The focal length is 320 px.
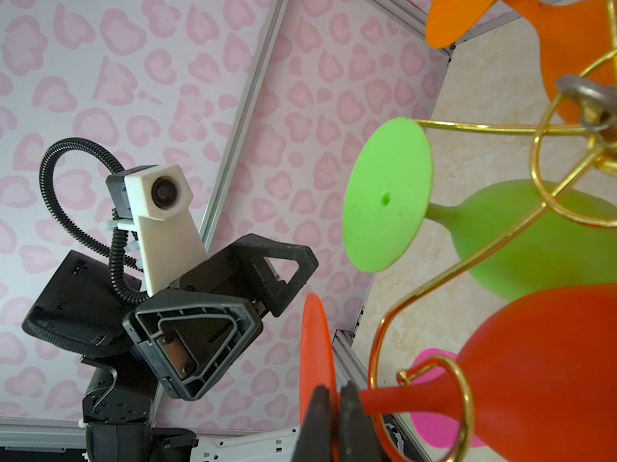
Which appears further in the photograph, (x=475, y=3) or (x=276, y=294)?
(x=276, y=294)

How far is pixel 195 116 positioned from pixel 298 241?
33.6 centimetres

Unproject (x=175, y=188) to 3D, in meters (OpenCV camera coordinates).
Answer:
(-0.092, -0.028, 0.234)

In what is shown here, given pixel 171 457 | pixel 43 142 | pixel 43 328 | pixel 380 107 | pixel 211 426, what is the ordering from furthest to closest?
pixel 211 426 > pixel 380 107 > pixel 43 142 > pixel 171 457 > pixel 43 328

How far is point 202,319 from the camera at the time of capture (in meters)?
0.212

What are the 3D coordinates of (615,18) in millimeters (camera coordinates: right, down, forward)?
(105, -68, 101)

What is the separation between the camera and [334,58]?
0.710 metres

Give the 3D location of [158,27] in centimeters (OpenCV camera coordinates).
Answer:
(-27.7, -35.7, 61.5)

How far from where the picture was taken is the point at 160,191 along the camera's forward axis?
22.9cm

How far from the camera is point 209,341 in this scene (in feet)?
0.697

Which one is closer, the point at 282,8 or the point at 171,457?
the point at 171,457

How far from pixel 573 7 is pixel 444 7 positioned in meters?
0.069

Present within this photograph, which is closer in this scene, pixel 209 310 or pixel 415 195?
pixel 415 195

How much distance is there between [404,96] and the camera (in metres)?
0.775

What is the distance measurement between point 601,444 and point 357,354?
67.6 centimetres

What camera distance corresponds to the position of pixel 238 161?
2.316ft

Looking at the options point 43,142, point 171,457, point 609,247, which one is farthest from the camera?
point 43,142

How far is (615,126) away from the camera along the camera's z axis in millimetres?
82

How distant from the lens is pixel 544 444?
10.9 centimetres

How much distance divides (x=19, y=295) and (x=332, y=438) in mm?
789

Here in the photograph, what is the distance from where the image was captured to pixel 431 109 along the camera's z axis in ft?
2.627

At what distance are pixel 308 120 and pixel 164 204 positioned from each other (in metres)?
0.552

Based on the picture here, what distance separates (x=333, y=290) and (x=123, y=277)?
614 millimetres
